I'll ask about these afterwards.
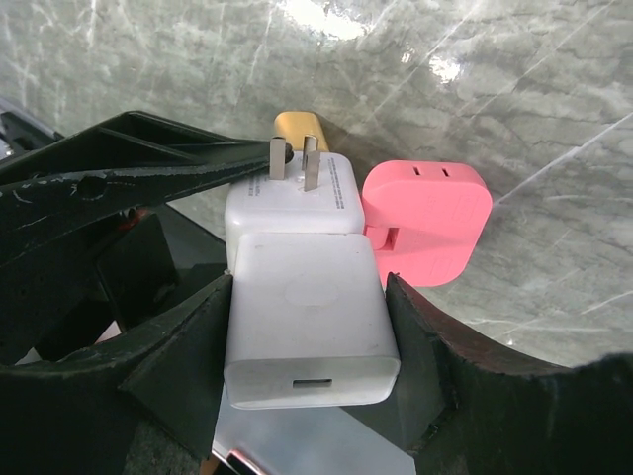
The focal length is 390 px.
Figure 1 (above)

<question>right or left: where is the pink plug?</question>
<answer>right</answer>
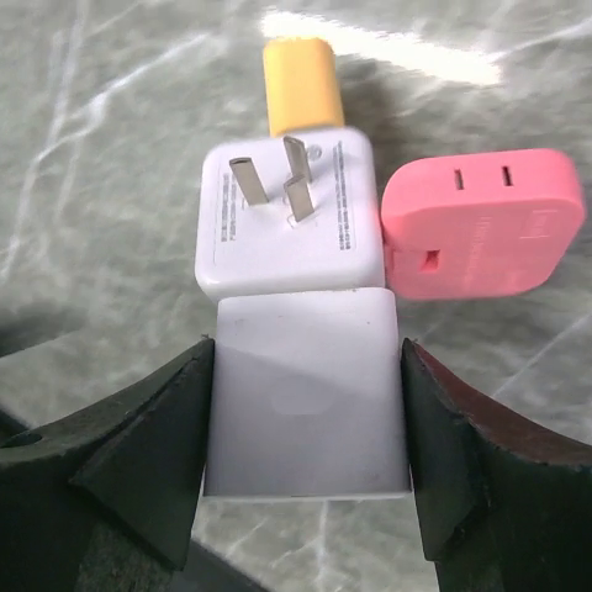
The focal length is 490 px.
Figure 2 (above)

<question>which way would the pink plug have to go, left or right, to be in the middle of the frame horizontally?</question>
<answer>left</answer>
